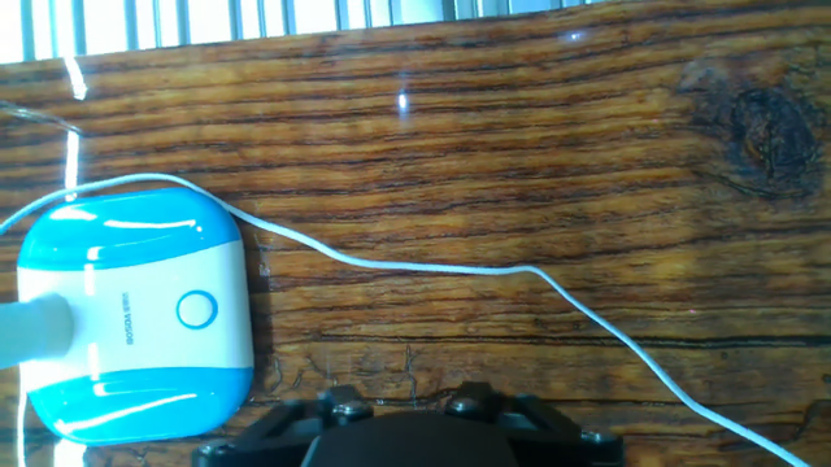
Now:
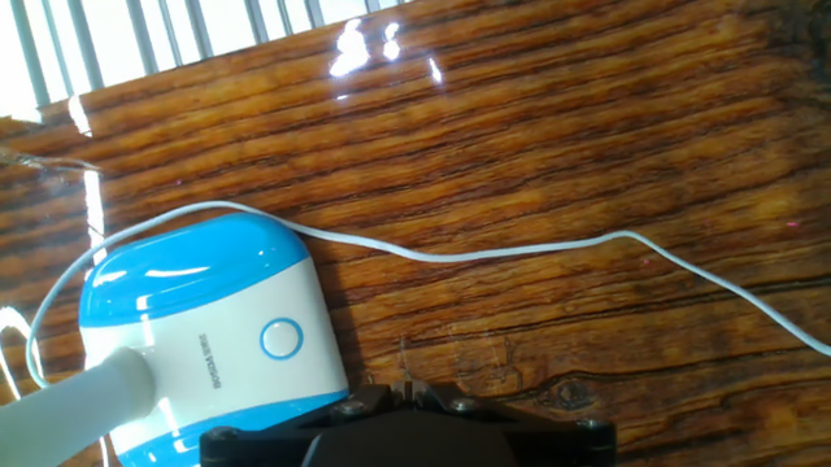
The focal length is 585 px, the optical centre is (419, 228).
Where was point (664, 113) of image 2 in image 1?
[586, 167]
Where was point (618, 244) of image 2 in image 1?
[525, 278]
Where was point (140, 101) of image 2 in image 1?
[116, 73]
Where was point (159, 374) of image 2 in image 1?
[79, 321]
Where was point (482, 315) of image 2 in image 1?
[390, 322]
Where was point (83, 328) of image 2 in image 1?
[21, 269]
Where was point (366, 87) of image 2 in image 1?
[323, 96]
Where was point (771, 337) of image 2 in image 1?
[652, 389]
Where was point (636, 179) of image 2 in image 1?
[552, 222]
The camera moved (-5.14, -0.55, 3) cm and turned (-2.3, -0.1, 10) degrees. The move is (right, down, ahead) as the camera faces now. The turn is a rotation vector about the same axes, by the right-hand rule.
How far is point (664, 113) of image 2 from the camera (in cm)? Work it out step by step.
Match in image 1: (586, 167)
Lens distortion: small
Without the rotation = (586, 167) rotated by (2.3, 0.1, -10) degrees = (573, 115)
Shift in x = 573 − 664 = -91 px
Pixels from centre = 573 − 419 = 154 px
Depth = (focal length × move right − pixels from centre × move ahead) / shift = (585 × (-5.14) − 154 × 3) / (-91) = (-3006.9 − 462) / (-91) = -3468.9 / (-91) = 38.1 cm
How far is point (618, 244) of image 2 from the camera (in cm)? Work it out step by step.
Match in image 1: (525, 278)
Lens distortion: small
Without the rotation = (525, 278) rotated by (2.3, 0.1, -10) degrees = (531, 235)
Shift in x = 531 − 618 = -87 px
Pixels from centre = 531 − 419 = 112 px
Depth = (focal length × move right − pixels from centre × move ahead) / shift = (585 × (-5.14) − 112 × 3) / (-87) = (-3006.9 − 336) / (-87) = -3342.9 / (-87) = 38.4 cm
